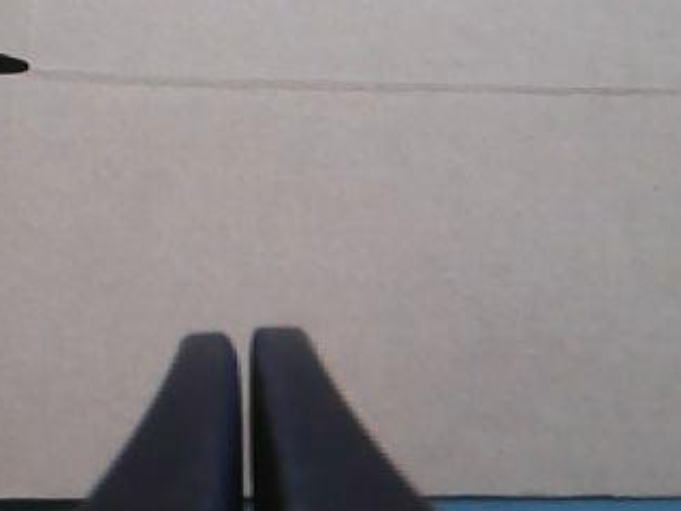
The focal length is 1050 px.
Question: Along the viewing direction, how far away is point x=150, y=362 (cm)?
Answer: Point x=150, y=362 sits 23.3 centimeters from the camera.

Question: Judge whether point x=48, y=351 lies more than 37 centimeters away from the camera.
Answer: No.

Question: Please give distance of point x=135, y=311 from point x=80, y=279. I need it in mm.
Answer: From point x=135, y=311 to point x=80, y=279 it is 15 millimeters.

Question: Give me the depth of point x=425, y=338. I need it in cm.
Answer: The camera sees point x=425, y=338 at a depth of 24.5 centimeters.

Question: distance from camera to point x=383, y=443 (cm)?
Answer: Measured from the camera, point x=383, y=443 is 23.6 centimeters away.

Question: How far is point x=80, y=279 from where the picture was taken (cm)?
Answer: Relative to the camera, point x=80, y=279 sits at a depth of 23.7 centimeters.

